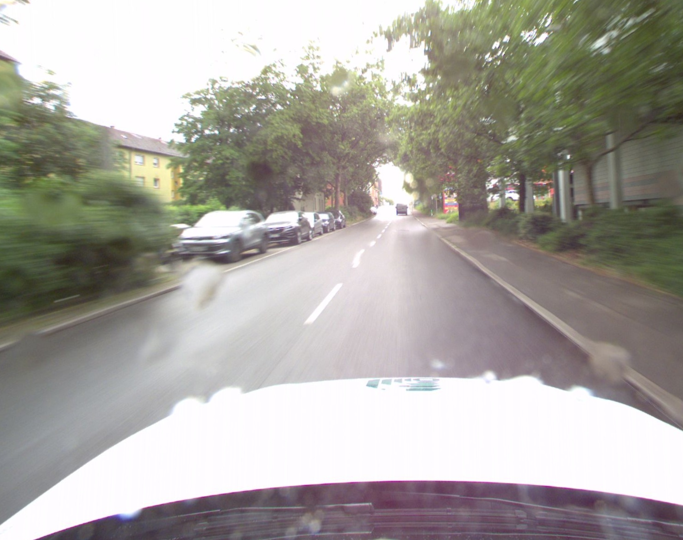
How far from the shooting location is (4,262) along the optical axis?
661cm

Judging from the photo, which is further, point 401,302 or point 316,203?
point 316,203

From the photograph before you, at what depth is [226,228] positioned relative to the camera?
15.2 metres

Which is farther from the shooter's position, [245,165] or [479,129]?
[245,165]

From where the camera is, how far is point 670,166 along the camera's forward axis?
19.4 m

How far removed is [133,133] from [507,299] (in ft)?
221

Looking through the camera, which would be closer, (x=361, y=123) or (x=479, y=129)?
(x=479, y=129)

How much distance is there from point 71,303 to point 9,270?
3.94 feet

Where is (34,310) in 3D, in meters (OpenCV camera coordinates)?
(-4.22, 0.49, 7.03)

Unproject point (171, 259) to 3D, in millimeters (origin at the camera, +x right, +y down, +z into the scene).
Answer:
(-4378, -357, 12562)

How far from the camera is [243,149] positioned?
36.9 m

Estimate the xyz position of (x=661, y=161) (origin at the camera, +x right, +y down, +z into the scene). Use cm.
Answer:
(1597, -522, 2003)

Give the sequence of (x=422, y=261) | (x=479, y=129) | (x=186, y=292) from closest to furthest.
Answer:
(x=186, y=292) < (x=422, y=261) < (x=479, y=129)

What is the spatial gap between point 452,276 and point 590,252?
3859mm

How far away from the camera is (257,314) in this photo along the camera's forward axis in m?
7.12

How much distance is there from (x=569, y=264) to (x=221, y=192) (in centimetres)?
3135

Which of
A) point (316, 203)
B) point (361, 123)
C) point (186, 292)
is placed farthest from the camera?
point (316, 203)

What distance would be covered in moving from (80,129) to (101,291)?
80.5 feet

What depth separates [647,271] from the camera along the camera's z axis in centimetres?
729

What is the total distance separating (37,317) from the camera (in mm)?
6863

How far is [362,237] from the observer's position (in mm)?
23881

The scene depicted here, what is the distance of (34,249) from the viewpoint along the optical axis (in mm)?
6868

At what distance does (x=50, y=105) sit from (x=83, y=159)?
15.3 feet
